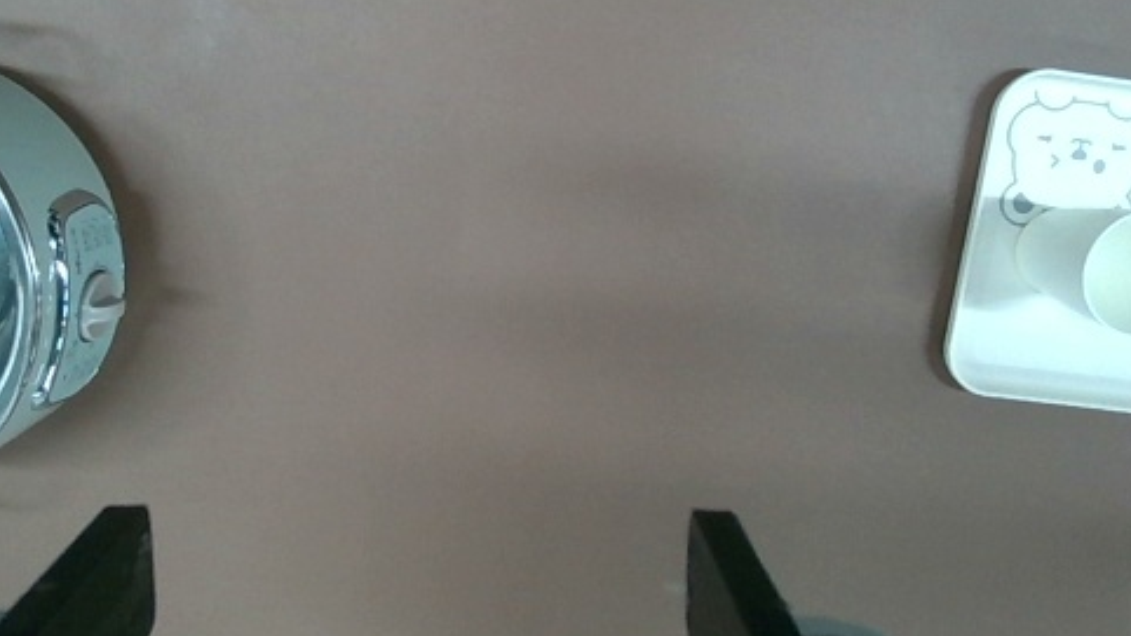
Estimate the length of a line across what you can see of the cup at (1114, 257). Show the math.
Physical size ≈ 7.0 cm
Endpoints: (1114, 212), (1114, 329)
Apparent size = 329 - 212 = 117 px
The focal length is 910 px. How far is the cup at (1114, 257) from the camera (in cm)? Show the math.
Depth = focal length · physical size / apparent size = 910 · 7.0 / 117 = 54.4 cm
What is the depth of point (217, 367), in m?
0.605
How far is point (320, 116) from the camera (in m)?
0.586
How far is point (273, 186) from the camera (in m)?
0.590
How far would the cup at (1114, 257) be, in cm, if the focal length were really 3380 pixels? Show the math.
Depth = focal length · physical size / apparent size = 3380 · 7.0 / 117 = 202.2 cm
